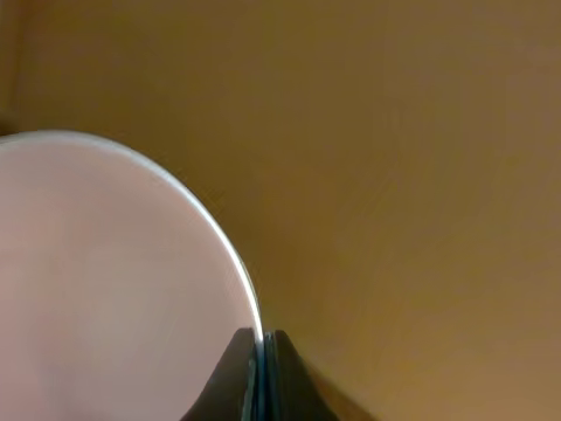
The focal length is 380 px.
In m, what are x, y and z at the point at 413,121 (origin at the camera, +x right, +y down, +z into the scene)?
(0.113, -0.077, 0.330)

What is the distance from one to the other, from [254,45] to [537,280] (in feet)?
1.116

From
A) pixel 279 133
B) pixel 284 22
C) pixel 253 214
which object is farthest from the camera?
pixel 253 214

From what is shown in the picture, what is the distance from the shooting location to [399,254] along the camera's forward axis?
0.393m

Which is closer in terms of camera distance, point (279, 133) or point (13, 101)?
point (279, 133)

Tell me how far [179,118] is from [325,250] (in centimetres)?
20.9

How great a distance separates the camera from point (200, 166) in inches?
16.11

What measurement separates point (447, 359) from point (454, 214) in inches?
7.15

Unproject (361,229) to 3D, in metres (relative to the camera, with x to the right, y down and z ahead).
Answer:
(0.082, 0.020, 0.391)

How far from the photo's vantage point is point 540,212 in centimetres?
33.9

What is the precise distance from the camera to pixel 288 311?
0.469 metres

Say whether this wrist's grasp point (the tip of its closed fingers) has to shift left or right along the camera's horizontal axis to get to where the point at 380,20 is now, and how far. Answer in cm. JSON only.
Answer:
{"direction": "right", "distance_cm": 8.4}

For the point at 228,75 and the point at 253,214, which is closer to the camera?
the point at 228,75

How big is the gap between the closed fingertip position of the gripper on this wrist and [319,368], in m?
0.443

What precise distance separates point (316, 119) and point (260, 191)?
3.83 inches

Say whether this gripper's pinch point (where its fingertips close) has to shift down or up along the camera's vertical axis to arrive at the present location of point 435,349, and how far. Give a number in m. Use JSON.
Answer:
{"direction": "down", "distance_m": 0.120}

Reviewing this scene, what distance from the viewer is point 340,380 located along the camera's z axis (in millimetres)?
498

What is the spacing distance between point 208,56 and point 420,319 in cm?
35.0

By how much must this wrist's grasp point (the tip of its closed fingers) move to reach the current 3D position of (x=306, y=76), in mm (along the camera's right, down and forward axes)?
(29, -152, 241)

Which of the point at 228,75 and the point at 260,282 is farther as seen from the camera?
the point at 260,282

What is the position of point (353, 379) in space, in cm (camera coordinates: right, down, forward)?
(9.3, 21.6, 49.0)

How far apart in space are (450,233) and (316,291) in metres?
0.158

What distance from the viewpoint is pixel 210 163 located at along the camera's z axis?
40.4 cm

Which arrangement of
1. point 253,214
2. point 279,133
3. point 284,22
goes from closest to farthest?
point 284,22
point 279,133
point 253,214

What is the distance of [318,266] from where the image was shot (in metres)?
0.426

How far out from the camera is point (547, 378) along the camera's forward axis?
411 millimetres

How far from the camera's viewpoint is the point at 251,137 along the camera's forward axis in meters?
0.376
